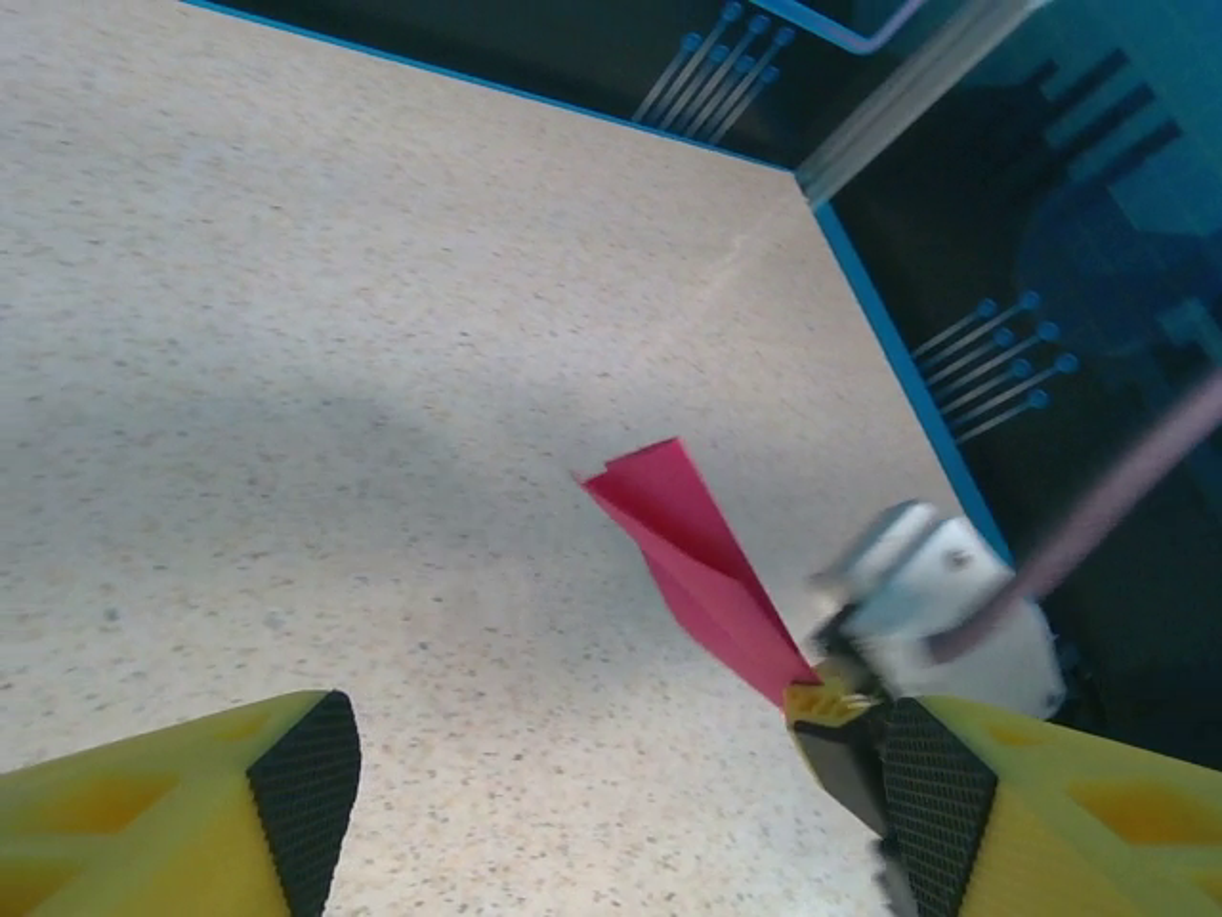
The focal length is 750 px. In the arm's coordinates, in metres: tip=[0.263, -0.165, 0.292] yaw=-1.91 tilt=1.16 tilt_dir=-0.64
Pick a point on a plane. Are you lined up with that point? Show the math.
Plane: at (697, 562)
Going straight down, the gripper lands at: (222, 875)
Gap right in the picture ≈ 0.126 m
Gap up in the picture ≈ 0.112 m
Picture right, in the arm's axes = (cos(yaw), sin(yaw)) = (cos(-1.91), sin(-1.91)) = (-0.333, -0.943)
Picture up, in the arm's axes = (-sin(yaw), cos(yaw)) = (0.943, -0.333)
Move = gap right × picture right + gap up × picture up = 0.126 × (-0.333, -0.943) + 0.112 × (0.943, -0.333) = (0.064, -0.156) m
Target = tip + move = (0.263, -0.165) + (0.064, -0.156) = (0.327, -0.321) m
Length of the move = √(0.064² + (-0.156)²) = 0.169 m
Lined up (within 0.02 m)? 0.169 ≥ 0.02, so no
